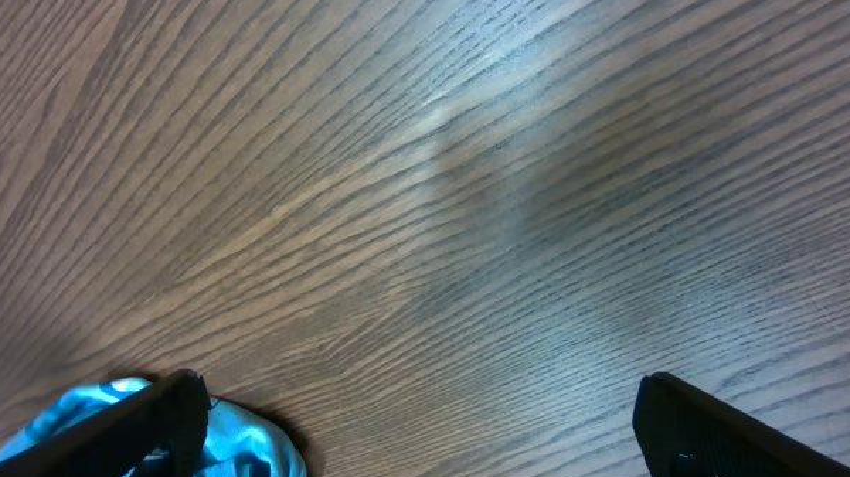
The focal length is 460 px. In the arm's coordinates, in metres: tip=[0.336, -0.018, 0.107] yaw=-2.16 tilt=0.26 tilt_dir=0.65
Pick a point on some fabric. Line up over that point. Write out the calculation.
Fabric: at (250, 455)
Spot straight below the gripper: (488, 221)
Gap right in the image ≈ -0.132 m
Gap up in the image ≈ -0.155 m
Image right, in the arm's axes = (cos(yaw), sin(yaw)) = (cos(-2.16), sin(-2.16)) = (-0.556, -0.831)
Image up, in the arm's axes = (-sin(yaw), cos(yaw)) = (0.831, -0.556)
Move = gap right × image right + gap up × image up = -0.132 × (-0.556, -0.831) + (-0.155) × (0.831, -0.556) = (-0.055, 0.196) m
New position = tip + move = (0.336, -0.018) + (-0.055, 0.196) = (0.281, 0.178) m
Distance to move = √((-0.055)² + 0.196²) = 0.204 m
Lined up to begin with (within 0.02 m)? 0.204 ≥ 0.02, so no
